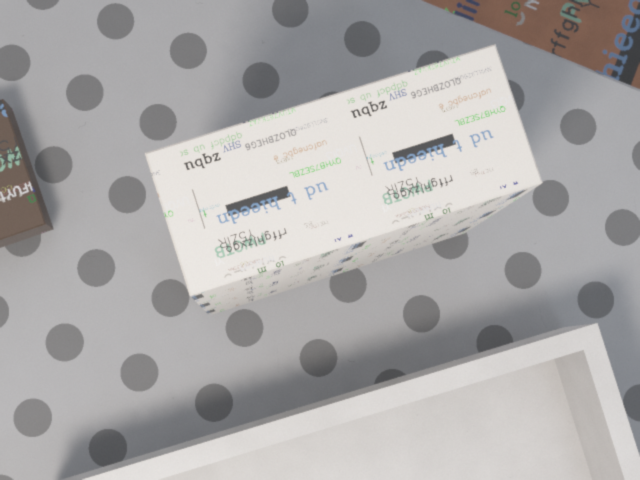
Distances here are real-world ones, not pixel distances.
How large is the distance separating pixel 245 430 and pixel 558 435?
0.625 feet

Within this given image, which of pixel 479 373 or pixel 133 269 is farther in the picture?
pixel 133 269

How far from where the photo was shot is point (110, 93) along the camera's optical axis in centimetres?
73.4

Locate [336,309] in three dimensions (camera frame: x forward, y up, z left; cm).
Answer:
(72.8, -4.0, -0.9)

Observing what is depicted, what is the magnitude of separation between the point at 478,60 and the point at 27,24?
0.313 meters

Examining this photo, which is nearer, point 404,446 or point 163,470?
point 163,470

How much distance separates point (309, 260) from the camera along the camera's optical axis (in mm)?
542

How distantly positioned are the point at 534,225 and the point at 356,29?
0.505ft

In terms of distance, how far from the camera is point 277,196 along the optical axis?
52.5 centimetres

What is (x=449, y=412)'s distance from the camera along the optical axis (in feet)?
2.370

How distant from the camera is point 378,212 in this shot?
0.526 m

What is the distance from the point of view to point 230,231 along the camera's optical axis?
52.2cm

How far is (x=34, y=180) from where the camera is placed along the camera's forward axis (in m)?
0.714

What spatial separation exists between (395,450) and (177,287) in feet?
0.504

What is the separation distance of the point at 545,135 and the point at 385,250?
0.151 metres

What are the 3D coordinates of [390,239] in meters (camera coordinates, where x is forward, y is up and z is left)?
(0.577, 0.000, -0.032)

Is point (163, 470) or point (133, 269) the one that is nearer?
point (163, 470)

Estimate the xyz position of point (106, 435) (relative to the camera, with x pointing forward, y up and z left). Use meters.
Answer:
(0.715, -0.109, 0.120)

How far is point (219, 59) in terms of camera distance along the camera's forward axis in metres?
0.739

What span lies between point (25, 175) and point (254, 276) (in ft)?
0.726

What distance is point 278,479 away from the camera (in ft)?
2.343
